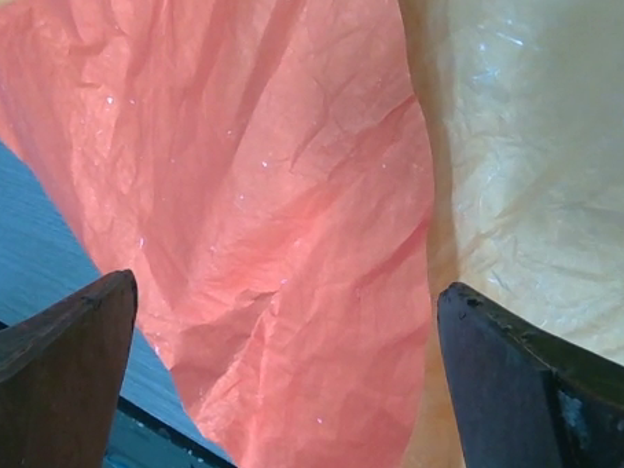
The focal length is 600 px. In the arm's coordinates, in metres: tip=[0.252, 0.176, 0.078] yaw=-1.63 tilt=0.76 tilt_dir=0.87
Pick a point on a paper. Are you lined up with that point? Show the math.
Paper: pixel (261, 134)
Spot straight below the gripper: (388, 213)
Error right in the picture ~ -0.048 m
Error up in the picture ~ 0.017 m
Picture right, in the arm's axes = (cos(yaw), sin(yaw)) = (cos(-1.63), sin(-1.63)) = (-0.059, -0.998)
Picture up, in the arm's axes = (-sin(yaw), cos(yaw)) = (0.998, -0.059)
Move = error right * picture right + error up * picture up = -0.048 * (-0.059, -0.998) + 0.017 * (0.998, -0.059) = (0.020, 0.047) m
Goal = tip + move = (0.252, 0.176) + (0.020, 0.047) = (0.272, 0.223) m
Distance to move = sqrt(0.020**2 + 0.047**2) = 0.051 m
Lined up (within 0.02 m)? 0.051 >= 0.02, so no
